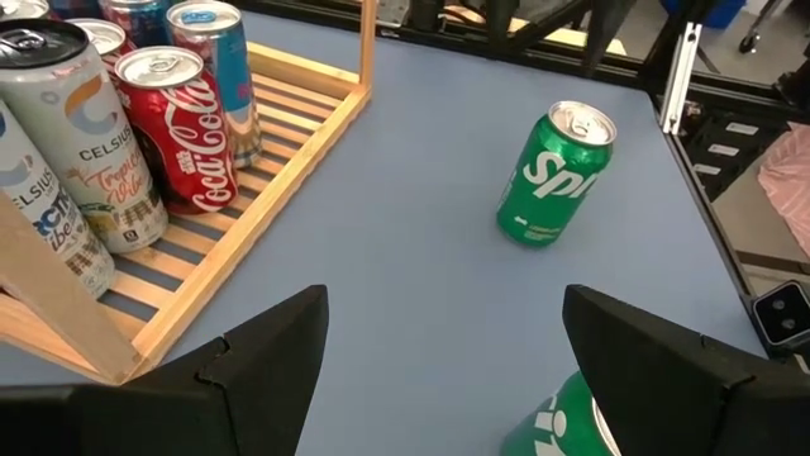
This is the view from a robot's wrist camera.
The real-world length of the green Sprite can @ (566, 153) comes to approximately 5.1in.
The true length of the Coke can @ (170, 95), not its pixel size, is 5.0in.
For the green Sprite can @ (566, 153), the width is 2.4in.
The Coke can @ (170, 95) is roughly 2.4in across.
